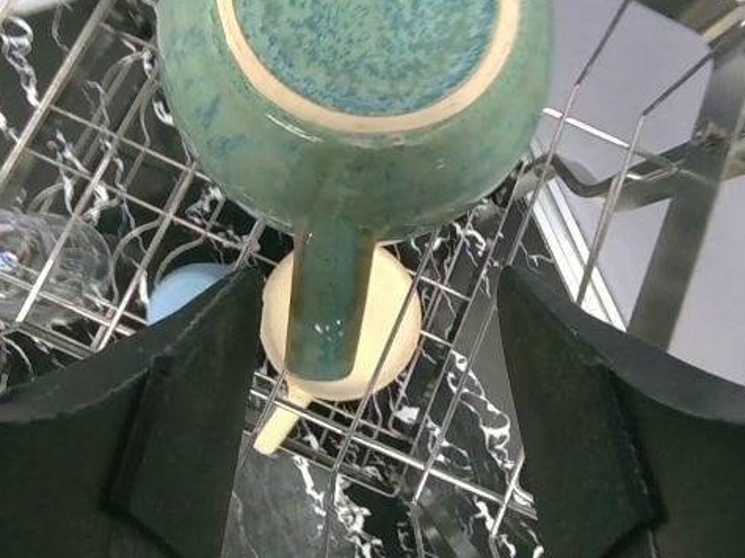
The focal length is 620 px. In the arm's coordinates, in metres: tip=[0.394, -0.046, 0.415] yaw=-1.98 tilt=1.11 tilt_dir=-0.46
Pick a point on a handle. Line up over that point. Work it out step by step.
Handle: at (333, 260)
Going straight down, the gripper lands at: (378, 281)
Gap right in the picture: about -0.010 m
Gap up in the picture: about 0.003 m
Picture right, in the arm's axes = (cos(yaw), sin(yaw)) = (cos(-1.98), sin(-1.98)) = (-0.398, -0.917)
Picture up, in the arm's axes = (-sin(yaw), cos(yaw)) = (0.917, -0.398)
Move = gap right * picture right + gap up * picture up = -0.010 * (-0.398, -0.917) + 0.003 * (0.917, -0.398) = (0.007, 0.008) m
Goal = tip + move = (0.394, -0.046) + (0.007, 0.008) = (0.401, -0.038) m
Length of the move = sqrt(0.007^2 + 0.008^2) = 0.011 m
Lined up before moving (within 0.02 m)? 0.011 < 0.02, so yes
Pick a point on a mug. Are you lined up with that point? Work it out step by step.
Mug: at (356, 21)
Going straight down, the gripper lands at: (378, 281)
Gap right in the picture: about -0.006 m
Gap up in the picture: about 0.054 m
Picture right, in the arm's axes = (cos(yaw), sin(yaw)) = (cos(-1.98), sin(-1.98)) = (-0.398, -0.917)
Picture up, in the arm's axes = (-sin(yaw), cos(yaw)) = (0.917, -0.398)
Move = gap right * picture right + gap up * picture up = -0.006 * (-0.398, -0.917) + 0.054 * (0.917, -0.398) = (0.052, -0.016) m
Goal = tip + move = (0.394, -0.046) + (0.052, -0.016) = (0.446, -0.062) m
Length of the move = sqrt(0.052^2 + (-0.016)^2) = 0.054 m
Lined up (within 0.02 m)? 0.054 >= 0.02, so no
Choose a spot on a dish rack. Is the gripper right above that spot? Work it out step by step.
Dish rack: at (733, 143)
Going straight down, the gripper lands at: (378, 281)
Gap right in the picture: about 0.121 m
Gap up in the picture: about 0.049 m
Picture right, in the arm's axes = (cos(yaw), sin(yaw)) = (cos(-1.98), sin(-1.98)) = (-0.398, -0.917)
Picture up, in the arm's axes = (-sin(yaw), cos(yaw)) = (0.917, -0.398)
Move = gap right * picture right + gap up * picture up = 0.121 * (-0.398, -0.917) + 0.049 * (0.917, -0.398) = (-0.003, -0.130) m
Goal = tip + move = (0.394, -0.046) + (-0.003, -0.130) = (0.391, -0.176) m
Length of the move = sqrt((-0.003)^2 + (-0.130)^2) = 0.130 m
Lined up (within 0.02 m)? 0.130 >= 0.02, so no
